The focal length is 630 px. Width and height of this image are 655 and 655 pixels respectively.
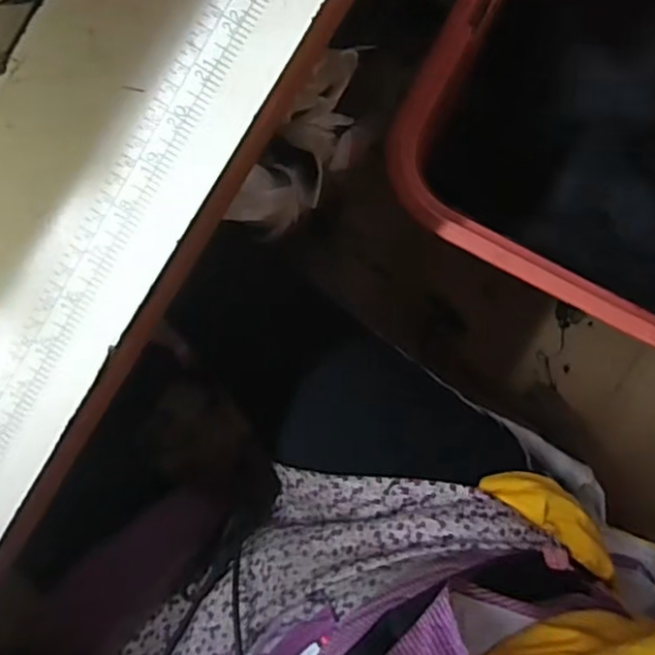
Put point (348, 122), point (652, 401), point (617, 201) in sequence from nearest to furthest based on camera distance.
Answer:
1. point (348, 122)
2. point (617, 201)
3. point (652, 401)

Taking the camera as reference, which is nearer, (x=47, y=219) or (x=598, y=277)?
(x=47, y=219)

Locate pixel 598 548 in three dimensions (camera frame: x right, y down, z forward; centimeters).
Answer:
(20.4, 16.4, 47.6)

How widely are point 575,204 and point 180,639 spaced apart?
53.9 cm

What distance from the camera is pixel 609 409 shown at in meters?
1.01

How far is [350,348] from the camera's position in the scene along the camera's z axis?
52.5cm

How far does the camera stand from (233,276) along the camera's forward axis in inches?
21.15

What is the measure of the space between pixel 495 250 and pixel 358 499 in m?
0.23

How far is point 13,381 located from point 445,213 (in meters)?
0.34

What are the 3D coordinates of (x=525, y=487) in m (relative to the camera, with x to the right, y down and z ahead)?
(0.149, 0.117, 0.473)

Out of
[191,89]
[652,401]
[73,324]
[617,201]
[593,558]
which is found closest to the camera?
[191,89]

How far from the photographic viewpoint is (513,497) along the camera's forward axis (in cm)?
46.8

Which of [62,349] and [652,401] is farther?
[652,401]

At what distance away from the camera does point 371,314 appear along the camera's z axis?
3.443 feet

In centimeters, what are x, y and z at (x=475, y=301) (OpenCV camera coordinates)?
(24.6, -4.4, 102.6)

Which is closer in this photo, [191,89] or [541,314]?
[191,89]

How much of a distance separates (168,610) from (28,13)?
0.43 metres

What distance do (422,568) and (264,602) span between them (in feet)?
0.42

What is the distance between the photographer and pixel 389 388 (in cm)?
51.6

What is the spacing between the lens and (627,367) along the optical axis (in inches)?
38.84

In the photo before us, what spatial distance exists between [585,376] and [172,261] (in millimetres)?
880

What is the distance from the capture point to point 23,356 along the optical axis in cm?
32.2

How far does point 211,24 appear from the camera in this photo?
0.28m
